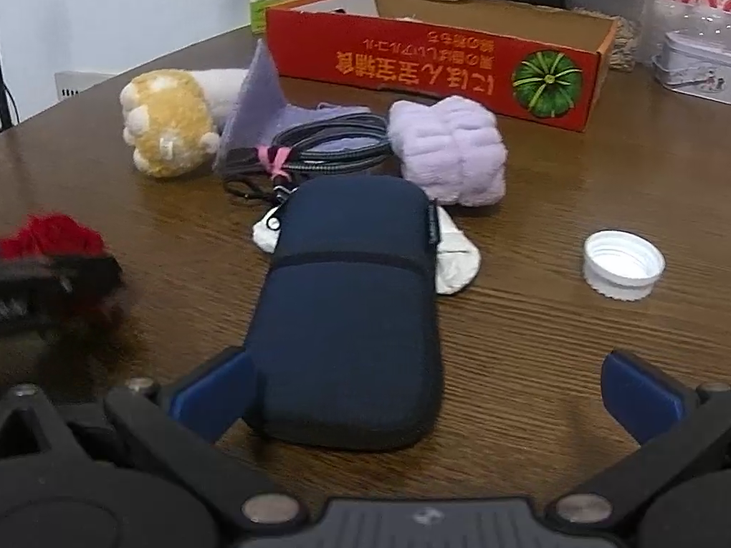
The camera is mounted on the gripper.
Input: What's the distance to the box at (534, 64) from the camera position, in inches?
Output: 16.3 in.
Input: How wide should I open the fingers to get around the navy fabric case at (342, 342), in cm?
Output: 6.7 cm.
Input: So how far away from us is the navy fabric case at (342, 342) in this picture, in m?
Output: 0.177 m.
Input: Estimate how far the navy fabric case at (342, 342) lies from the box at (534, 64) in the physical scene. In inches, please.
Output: 12.3 in.
